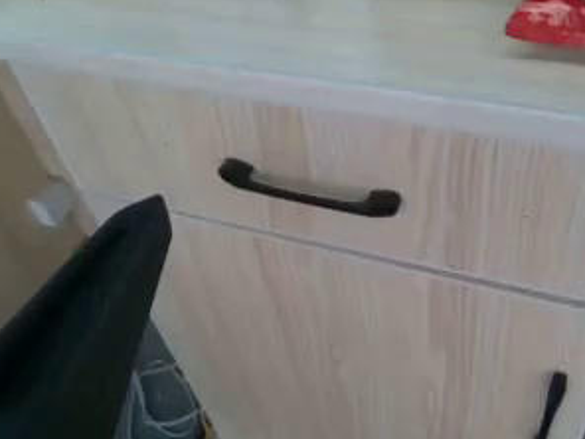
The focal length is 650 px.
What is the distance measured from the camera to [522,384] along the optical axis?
1.542ft

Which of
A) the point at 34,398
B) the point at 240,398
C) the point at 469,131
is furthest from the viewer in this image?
the point at 240,398

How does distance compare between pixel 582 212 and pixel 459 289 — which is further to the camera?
pixel 459 289

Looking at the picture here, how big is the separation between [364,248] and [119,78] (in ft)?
0.618

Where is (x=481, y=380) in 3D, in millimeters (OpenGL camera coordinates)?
(150, -128, -491)

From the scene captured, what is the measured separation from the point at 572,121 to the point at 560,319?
145 millimetres

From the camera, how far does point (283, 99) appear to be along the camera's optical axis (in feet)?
1.210

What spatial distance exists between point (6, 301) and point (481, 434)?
3.989ft

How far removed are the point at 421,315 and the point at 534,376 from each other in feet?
0.319

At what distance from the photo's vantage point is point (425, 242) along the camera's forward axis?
0.396 meters

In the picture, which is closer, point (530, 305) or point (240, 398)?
point (530, 305)

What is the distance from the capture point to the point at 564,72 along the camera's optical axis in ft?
1.103

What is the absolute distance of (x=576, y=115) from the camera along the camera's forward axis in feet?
1.025

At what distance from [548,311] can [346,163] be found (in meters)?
0.161

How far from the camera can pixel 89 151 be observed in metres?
0.495

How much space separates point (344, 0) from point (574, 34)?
0.161 metres

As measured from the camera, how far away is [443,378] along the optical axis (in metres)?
0.516

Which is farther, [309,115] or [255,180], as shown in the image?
[255,180]

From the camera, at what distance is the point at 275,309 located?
0.558 meters

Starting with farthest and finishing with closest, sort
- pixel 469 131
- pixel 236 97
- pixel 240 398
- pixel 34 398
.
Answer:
pixel 240 398, pixel 236 97, pixel 469 131, pixel 34 398

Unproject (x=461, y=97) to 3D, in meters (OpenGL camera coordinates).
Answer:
(0.091, 0.065, -0.338)

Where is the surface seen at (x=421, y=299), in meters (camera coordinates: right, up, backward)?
(0.092, -0.056, -0.444)

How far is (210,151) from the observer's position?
16.89 inches
